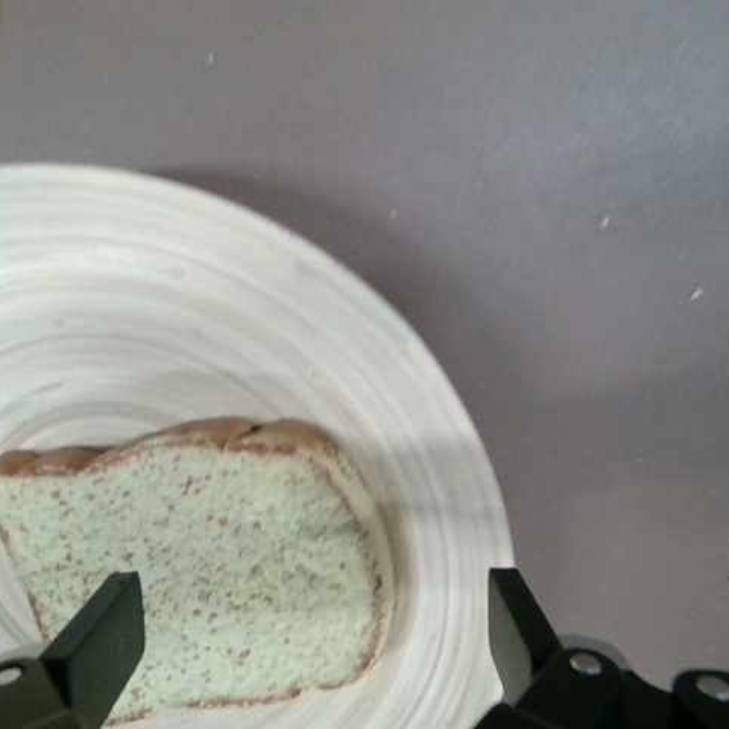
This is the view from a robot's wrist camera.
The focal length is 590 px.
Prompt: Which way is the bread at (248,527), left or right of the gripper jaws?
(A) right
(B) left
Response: (B)

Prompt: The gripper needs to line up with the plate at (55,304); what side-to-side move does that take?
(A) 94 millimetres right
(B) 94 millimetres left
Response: (B)

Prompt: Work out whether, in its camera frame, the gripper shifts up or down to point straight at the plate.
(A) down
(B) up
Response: (B)

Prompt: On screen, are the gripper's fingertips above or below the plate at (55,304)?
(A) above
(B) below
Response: (B)

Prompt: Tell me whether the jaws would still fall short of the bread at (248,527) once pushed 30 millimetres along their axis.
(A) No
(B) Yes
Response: (B)

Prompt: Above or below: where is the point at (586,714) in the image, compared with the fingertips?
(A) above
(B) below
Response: (B)

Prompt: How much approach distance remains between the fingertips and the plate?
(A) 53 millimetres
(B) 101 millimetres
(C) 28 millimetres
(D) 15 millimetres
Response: (A)

